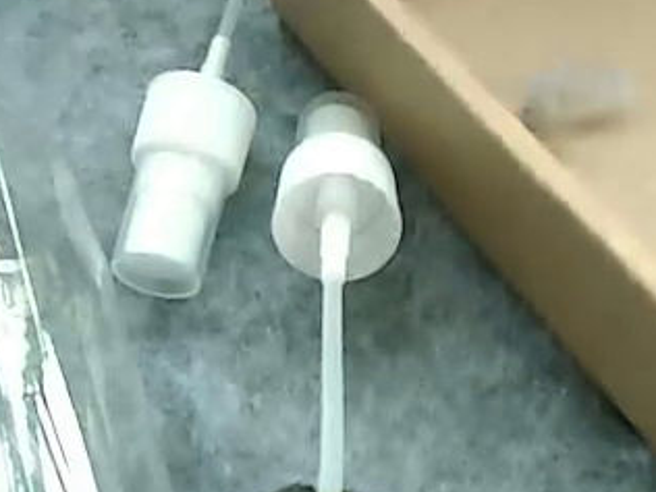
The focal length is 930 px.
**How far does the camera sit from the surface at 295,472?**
Approx. 173 millimeters

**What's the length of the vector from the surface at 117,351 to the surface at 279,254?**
Approx. 38 millimeters

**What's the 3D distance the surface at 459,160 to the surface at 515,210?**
Approx. 17 millimeters

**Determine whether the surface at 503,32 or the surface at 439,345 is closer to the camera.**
The surface at 439,345

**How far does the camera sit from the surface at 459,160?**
Approx. 176 millimeters

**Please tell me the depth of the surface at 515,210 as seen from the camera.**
Approx. 165 millimeters

